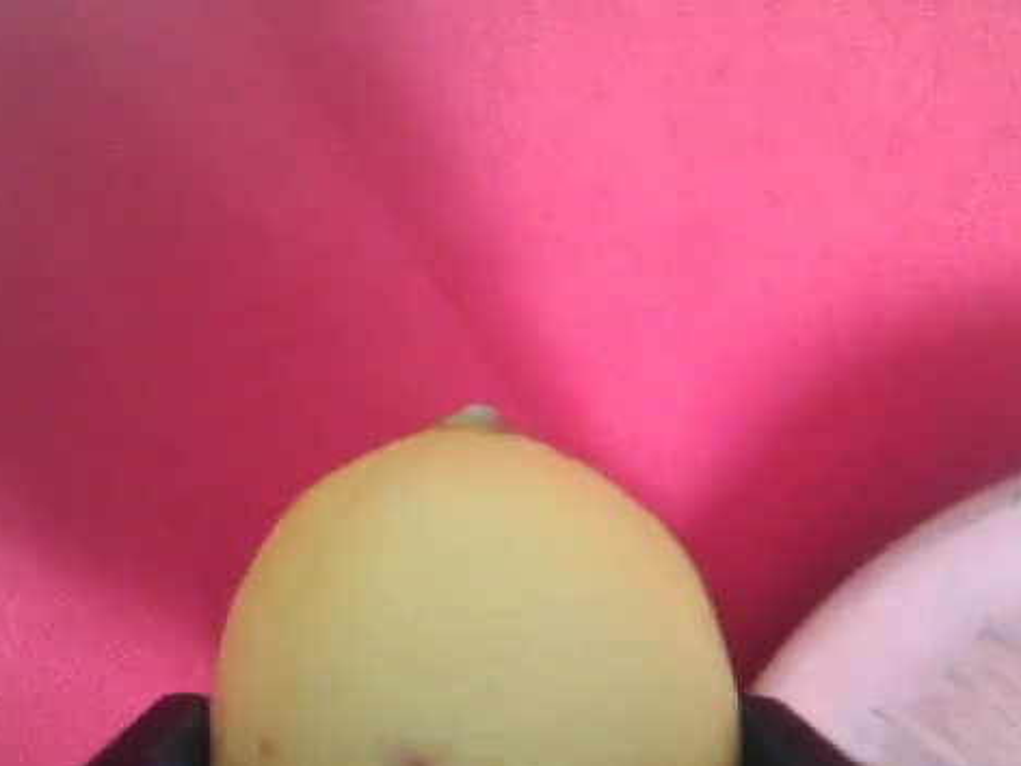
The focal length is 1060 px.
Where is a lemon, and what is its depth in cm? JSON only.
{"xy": [476, 704], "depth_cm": 9.2}
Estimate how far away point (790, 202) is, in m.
0.139
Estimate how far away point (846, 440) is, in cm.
13.9
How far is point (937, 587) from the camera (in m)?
0.134
